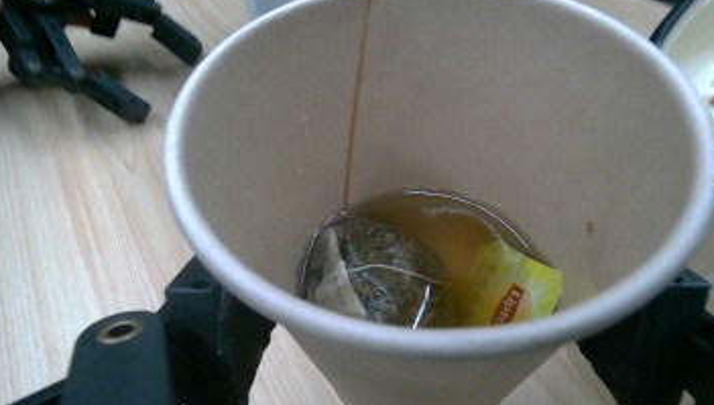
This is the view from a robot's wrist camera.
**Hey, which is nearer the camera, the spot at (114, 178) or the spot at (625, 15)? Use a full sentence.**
Of the spot at (114, 178) and the spot at (625, 15), the one in front from the camera's view is the spot at (114, 178).

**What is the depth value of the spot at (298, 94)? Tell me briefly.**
The scene depth at the spot at (298, 94) is 9.2 cm.

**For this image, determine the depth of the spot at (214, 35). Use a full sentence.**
The spot at (214, 35) has a depth from the camera of 41.5 cm.

